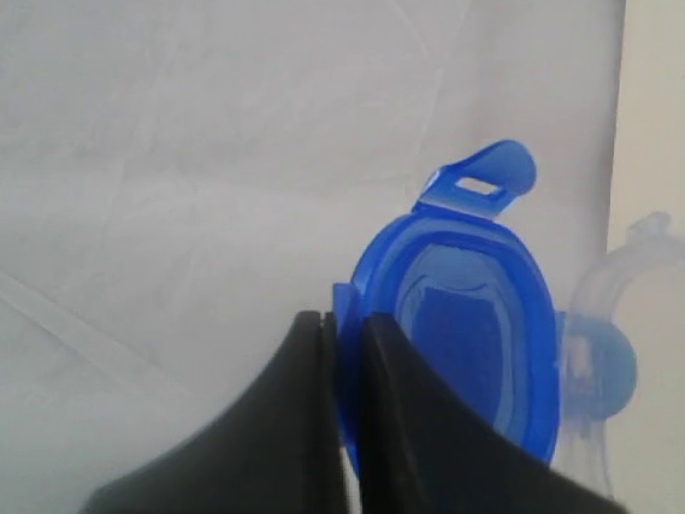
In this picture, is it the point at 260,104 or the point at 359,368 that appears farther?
the point at 260,104

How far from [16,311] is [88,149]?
15.7 centimetres

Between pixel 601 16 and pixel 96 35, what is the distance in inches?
18.43

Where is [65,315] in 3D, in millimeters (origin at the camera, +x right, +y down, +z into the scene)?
(-248, 52, 543)

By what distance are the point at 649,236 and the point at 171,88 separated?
0.428 meters

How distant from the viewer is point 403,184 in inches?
21.48

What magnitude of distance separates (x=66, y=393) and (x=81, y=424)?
0.031m

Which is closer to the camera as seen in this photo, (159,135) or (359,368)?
(359,368)

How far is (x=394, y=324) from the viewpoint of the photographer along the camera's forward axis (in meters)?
0.109

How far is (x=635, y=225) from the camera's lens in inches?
18.90

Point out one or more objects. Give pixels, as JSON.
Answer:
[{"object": "blue lid", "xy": [476, 325]}]

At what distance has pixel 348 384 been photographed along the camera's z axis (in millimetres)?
102

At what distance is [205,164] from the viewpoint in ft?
1.789

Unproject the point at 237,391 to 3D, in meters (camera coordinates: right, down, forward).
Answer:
(-0.094, 0.121, 0.545)

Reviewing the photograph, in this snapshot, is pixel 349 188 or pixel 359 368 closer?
pixel 359 368

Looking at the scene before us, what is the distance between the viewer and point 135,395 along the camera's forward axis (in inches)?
21.46

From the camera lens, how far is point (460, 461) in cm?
6.7

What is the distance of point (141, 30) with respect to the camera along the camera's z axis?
0.545 m
